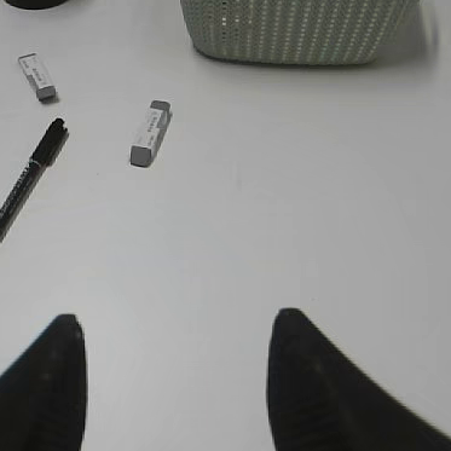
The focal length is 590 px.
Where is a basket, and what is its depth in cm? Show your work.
Location: (305, 17)
Opposite edges: (183, 16), (405, 16)
Size in the image = 405 - 183 = 222 px
Real size ~ 18.0 cm
Depth = focal length * real size / size in the image = 590 * 18.0 / 222 = 47.8 cm
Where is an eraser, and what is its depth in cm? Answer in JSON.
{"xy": [149, 132], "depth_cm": 46.1}
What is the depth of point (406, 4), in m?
0.47
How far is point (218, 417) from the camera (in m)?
0.34
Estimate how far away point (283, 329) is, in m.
0.11
